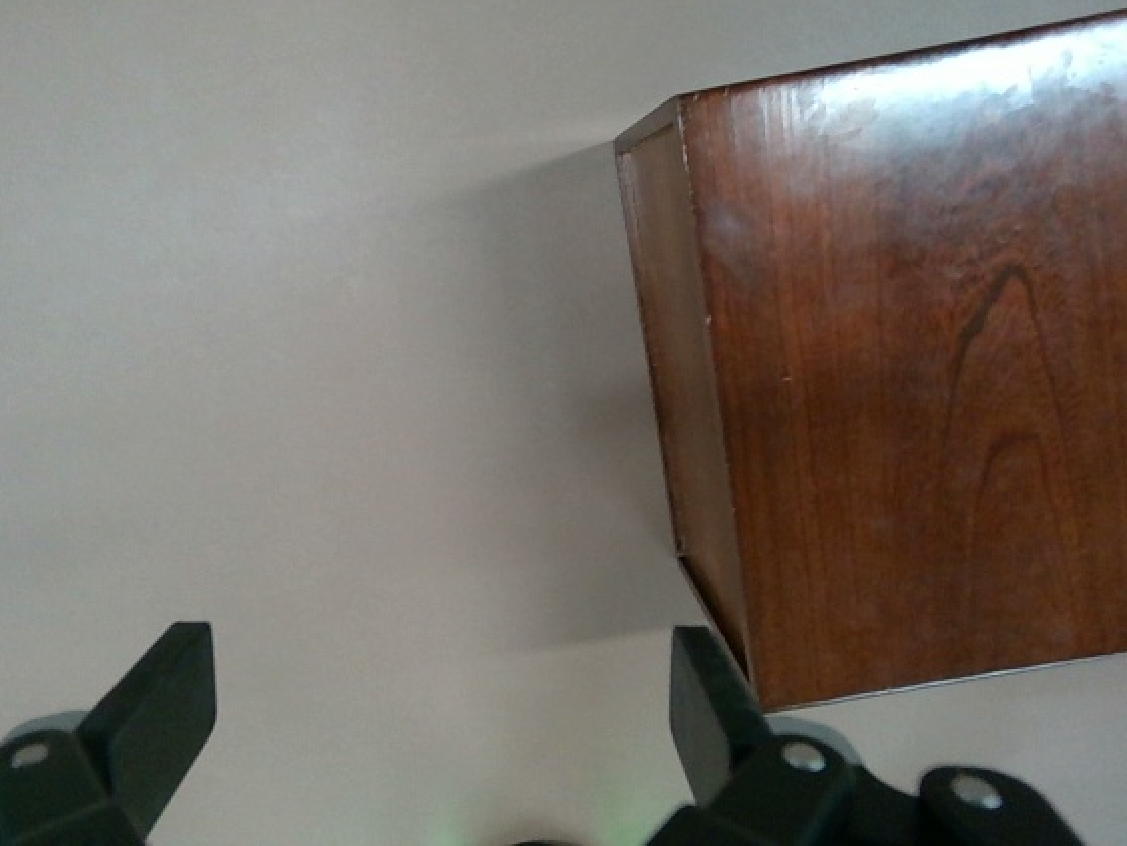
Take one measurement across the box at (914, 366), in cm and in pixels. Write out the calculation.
True span ≈ 33.6 cm
Edges: (867, 63), (962, 673)
Span in pixels = √((962 − 867)² + (673 − 63)²) = 617 px
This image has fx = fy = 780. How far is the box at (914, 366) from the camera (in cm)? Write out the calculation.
Distance from the camera = focal length × true span / span in pixels = 780 × 33.6 / 617 = 42.5 cm
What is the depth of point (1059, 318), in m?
0.400
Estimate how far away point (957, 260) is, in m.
0.395
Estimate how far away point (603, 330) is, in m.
0.615
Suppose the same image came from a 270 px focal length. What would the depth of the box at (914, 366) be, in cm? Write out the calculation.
Distance from the camera = focal length × true span / span in pixels = 270 × 33.6 / 617 = 14.7 cm
